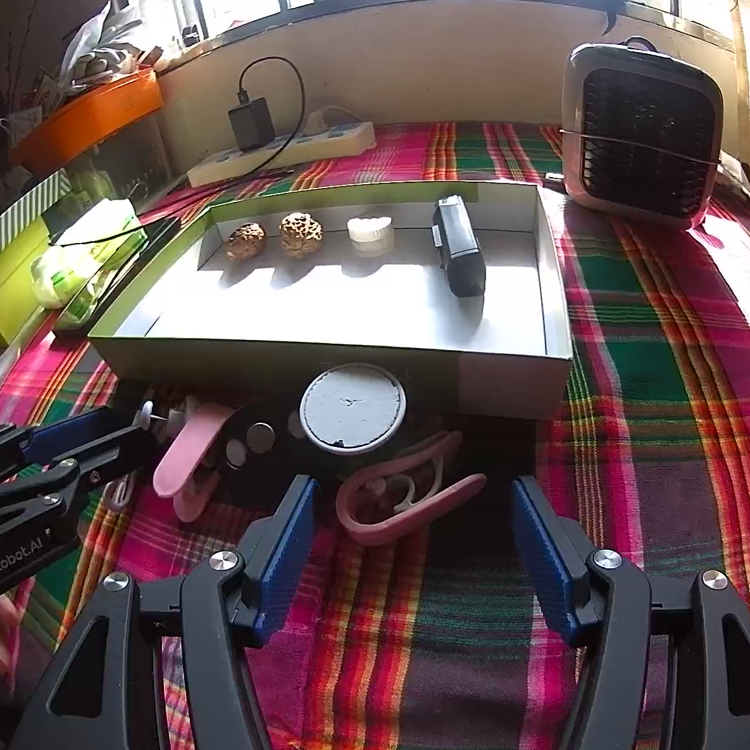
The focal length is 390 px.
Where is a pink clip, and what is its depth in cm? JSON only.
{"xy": [412, 515], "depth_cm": 11.2}
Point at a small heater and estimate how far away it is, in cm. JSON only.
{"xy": [640, 116], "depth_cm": 17.4}
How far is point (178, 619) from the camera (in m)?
0.061
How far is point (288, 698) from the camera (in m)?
0.089
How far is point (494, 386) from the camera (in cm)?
13.3
